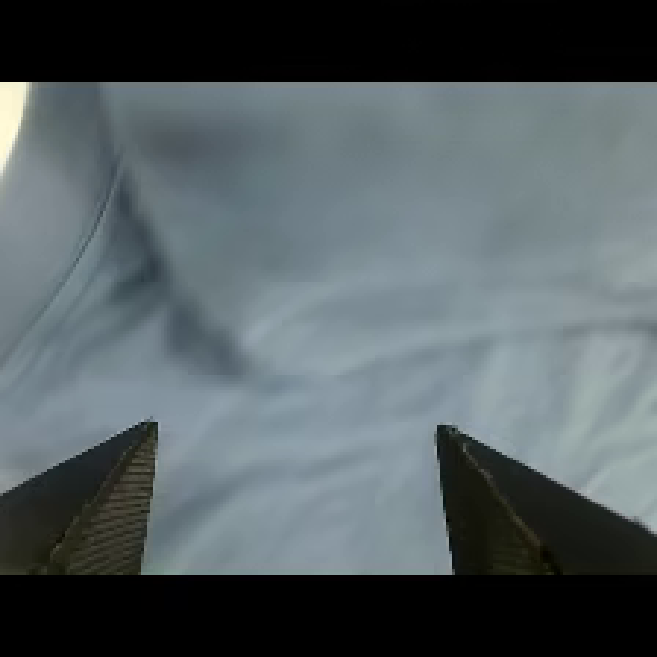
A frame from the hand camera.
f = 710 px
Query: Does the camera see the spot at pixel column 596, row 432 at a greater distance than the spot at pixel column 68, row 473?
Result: yes
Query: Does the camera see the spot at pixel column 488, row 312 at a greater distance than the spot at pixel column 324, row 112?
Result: yes
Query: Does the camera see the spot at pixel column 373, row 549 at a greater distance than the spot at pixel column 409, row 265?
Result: yes
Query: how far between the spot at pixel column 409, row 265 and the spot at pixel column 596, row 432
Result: 139 mm
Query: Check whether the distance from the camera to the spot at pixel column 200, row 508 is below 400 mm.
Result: yes
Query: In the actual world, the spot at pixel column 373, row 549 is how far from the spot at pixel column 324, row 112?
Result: 172 mm
